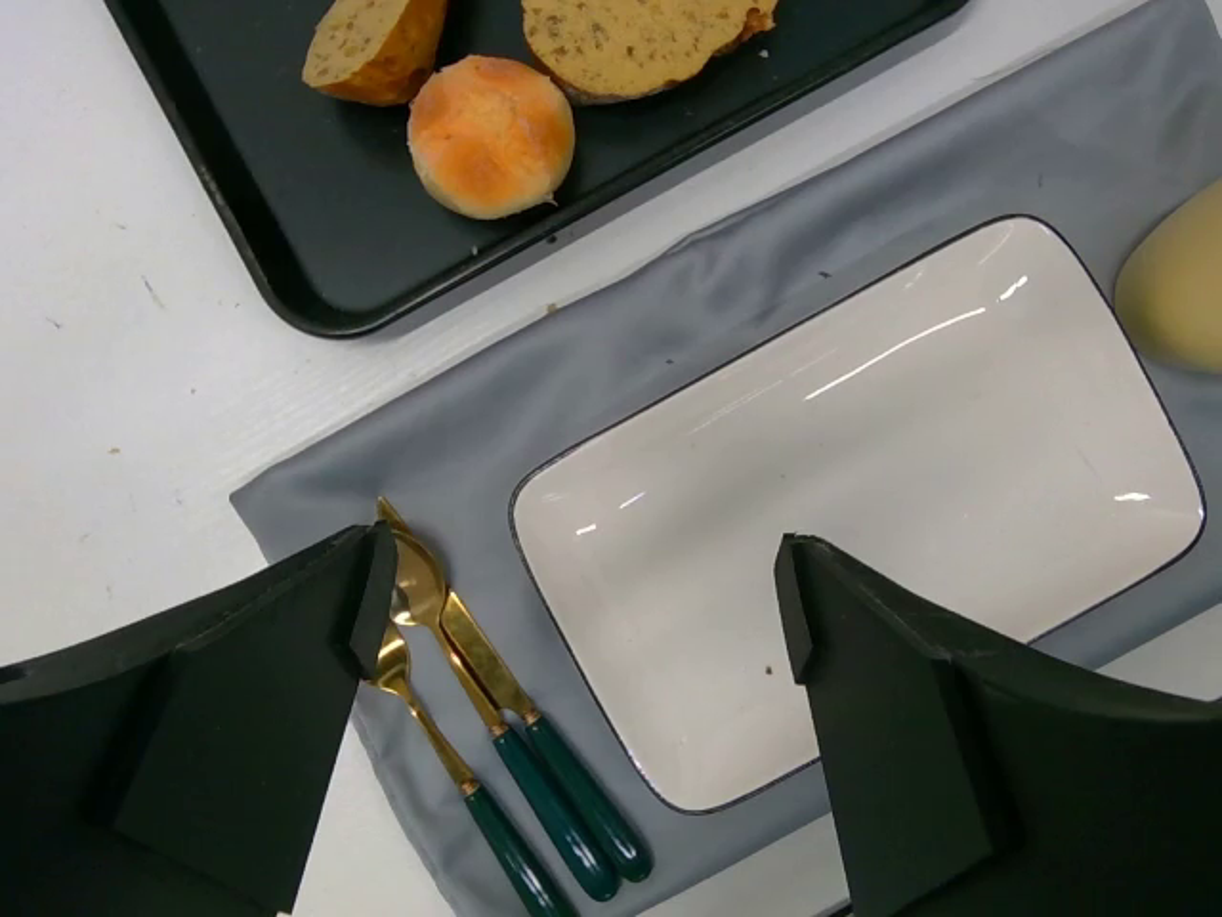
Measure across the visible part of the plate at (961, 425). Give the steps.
Real size ~ 25.1 cm
Opposite edges: (579, 666), (1136, 363)
Size in pixels = sqrt((1136 - 579)**2 + (666 - 363)**2) = 634 px
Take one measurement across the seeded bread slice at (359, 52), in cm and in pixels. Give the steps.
Real size ~ 5.2 cm
Opposite edges: (308, 52), (434, 52)
Size in pixels = 434 - 308 = 126 px
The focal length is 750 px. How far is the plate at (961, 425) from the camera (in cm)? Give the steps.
Depth = focal length * real size / size in pixels = 750 * 25.1 / 634 = 29.7 cm
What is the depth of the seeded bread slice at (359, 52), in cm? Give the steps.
Depth = focal length * real size / size in pixels = 750 * 5.2 / 126 = 31.0 cm
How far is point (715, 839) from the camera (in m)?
0.319
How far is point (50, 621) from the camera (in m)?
0.330
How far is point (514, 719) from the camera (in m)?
0.320
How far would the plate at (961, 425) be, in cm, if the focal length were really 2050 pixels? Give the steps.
Depth = focal length * real size / size in pixels = 2050 * 25.1 / 634 = 81.2 cm
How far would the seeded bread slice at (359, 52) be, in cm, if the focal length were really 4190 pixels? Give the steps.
Depth = focal length * real size / size in pixels = 4190 * 5.2 / 126 = 172.9 cm
